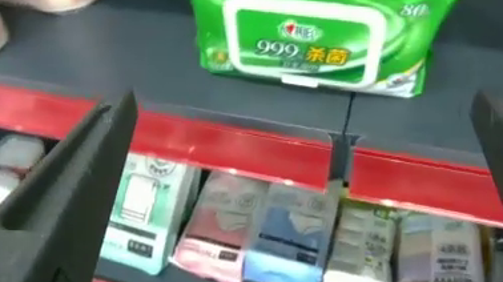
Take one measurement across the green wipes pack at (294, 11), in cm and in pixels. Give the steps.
Actual size: about 17.7 cm
Edge pixels: (192, 4), (439, 23)
Size in pixels = sqrt((439 - 192)^2 + (23 - 4)^2) = 248 px
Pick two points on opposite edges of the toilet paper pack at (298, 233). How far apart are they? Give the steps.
Actual size: about 11.6 cm
Edge pixels: (255, 224), (329, 240)
Size in pixels = sqrt((329 - 255)^2 + (240 - 224)^2) = 76 px
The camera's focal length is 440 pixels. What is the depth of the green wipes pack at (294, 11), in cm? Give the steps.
Depth = focal length * actual size / size in pixels = 440 * 17.7 / 248 = 31.4 cm
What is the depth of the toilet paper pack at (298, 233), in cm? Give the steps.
Depth = focal length * actual size / size in pixels = 440 * 11.6 / 76 = 67.2 cm
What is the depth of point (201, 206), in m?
0.72
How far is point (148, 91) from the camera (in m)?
0.37
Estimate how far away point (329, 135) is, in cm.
33.0
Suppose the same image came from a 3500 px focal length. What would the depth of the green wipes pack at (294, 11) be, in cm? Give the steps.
Depth = focal length * actual size / size in pixels = 3500 * 17.7 / 248 = 249.8 cm
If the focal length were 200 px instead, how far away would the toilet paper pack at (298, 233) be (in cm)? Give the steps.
Depth = focal length * actual size / size in pixels = 200 * 11.6 / 76 = 30.5 cm
